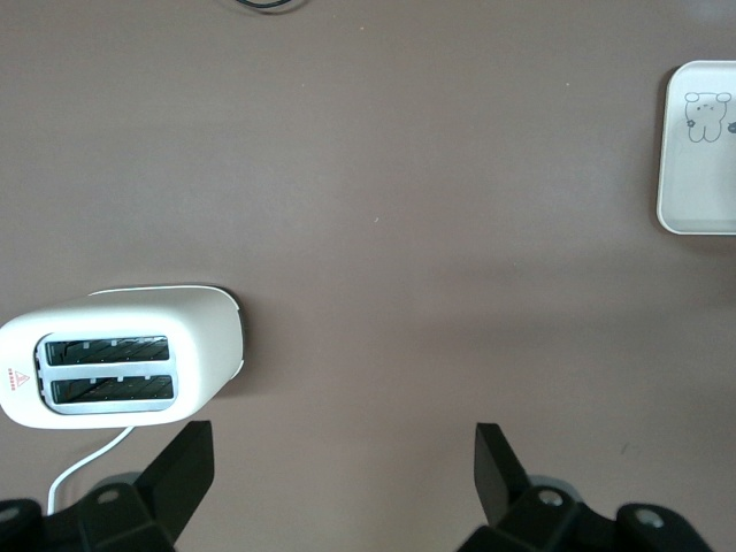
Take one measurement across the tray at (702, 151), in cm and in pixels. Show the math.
Real span ~ 22.3 cm
Opposite edges: (695, 61), (695, 235)
Span in the image = 235 - 61 = 174 px
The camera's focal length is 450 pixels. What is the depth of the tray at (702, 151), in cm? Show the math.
Distance = focal length * real span / span in the image = 450 * 22.3 / 174 = 57.7 cm
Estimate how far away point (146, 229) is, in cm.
59.7
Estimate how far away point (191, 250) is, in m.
0.60
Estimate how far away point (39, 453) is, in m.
0.63
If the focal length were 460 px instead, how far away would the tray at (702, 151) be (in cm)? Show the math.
Distance = focal length * real span / span in the image = 460 * 22.3 / 174 = 59.0 cm
